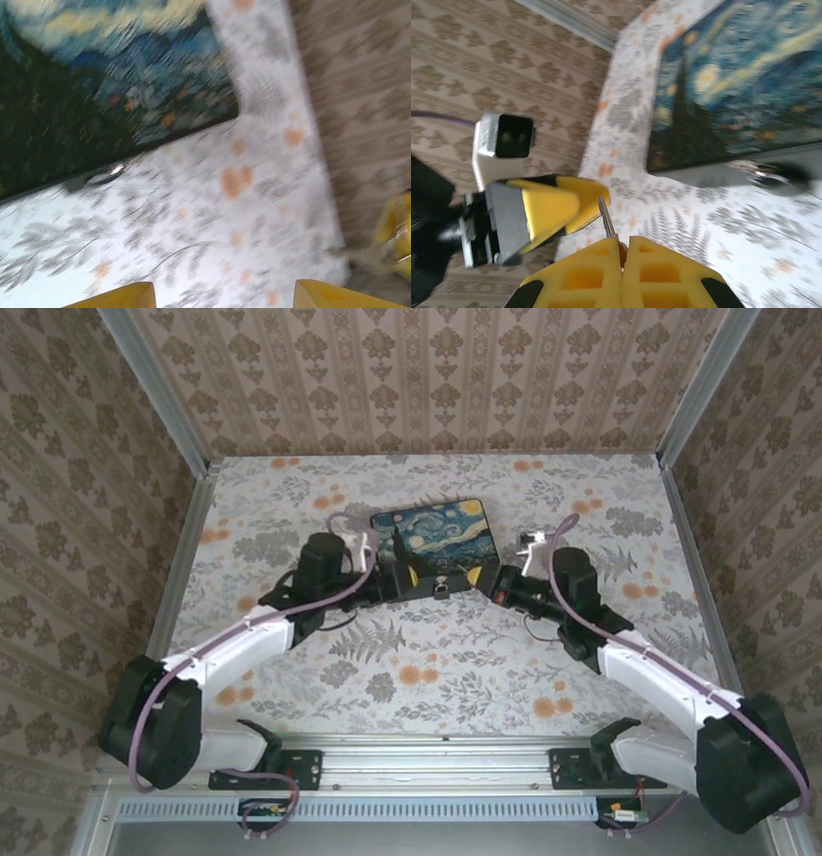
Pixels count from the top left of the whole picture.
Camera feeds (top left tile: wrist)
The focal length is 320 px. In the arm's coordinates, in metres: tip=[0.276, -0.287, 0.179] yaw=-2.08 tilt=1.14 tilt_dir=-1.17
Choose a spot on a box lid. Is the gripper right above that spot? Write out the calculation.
Box lid: pixel (78, 87)
Spot straight below the gripper: (8, 295)
Gap right in the picture ≈ -0.019 m (measured parallel to the ground, though from here the point appears right of the landing spot)
Gap up in the picture ≈ 0.095 m
Picture right, in the arm's axes = (cos(yaw), sin(yaw)) = (cos(-2.08), sin(-2.08)) = (-0.487, -0.873)
Picture up, in the arm's axes = (-sin(yaw), cos(yaw)) = (0.873, -0.487)
Move = gap right · picture right + gap up · picture up = -0.019 · (-0.487, -0.873) + 0.095 · (0.873, -0.487) = (0.092, -0.030) m
Target = tip + move = (0.276, -0.287) + (0.092, -0.030) = (0.368, -0.317) m
Length of the move = √(0.092² + (-0.030)²) = 0.097 m
Lined up (within 0.02 m)? 0.097 ≥ 0.02, so no
